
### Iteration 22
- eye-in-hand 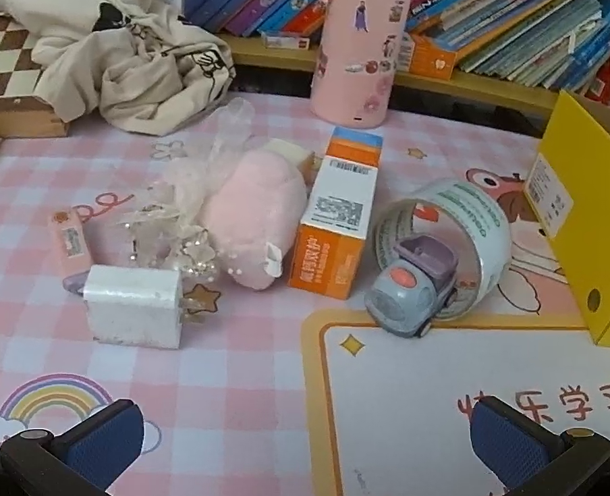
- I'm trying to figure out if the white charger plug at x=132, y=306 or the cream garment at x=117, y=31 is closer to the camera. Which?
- the white charger plug
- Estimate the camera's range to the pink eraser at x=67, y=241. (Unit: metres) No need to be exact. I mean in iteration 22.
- 0.31 meters

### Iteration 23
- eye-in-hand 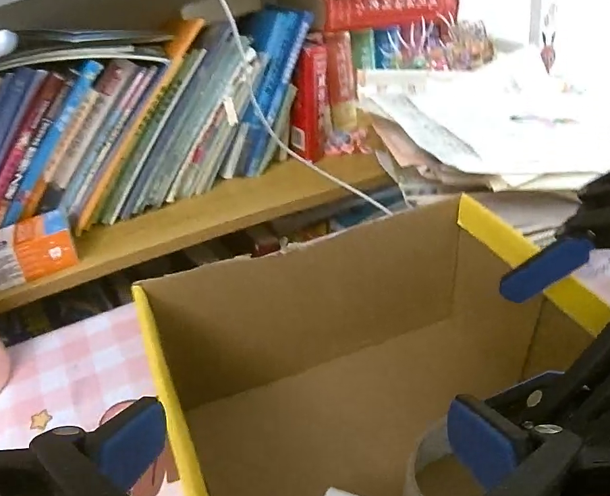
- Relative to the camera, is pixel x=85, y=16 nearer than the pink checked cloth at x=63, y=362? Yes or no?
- no
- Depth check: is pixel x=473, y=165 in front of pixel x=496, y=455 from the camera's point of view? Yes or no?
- no
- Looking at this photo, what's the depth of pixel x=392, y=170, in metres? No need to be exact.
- 0.54 meters
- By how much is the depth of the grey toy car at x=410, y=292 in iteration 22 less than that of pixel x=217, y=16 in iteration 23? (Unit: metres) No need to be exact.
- 0.22 meters
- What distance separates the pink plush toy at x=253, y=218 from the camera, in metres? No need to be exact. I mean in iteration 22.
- 0.28 meters
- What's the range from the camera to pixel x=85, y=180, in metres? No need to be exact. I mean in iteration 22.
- 0.40 meters
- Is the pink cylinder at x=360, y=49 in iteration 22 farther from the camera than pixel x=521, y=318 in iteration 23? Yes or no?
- yes
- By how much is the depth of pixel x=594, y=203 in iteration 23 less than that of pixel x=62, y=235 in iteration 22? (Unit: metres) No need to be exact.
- 0.10 meters
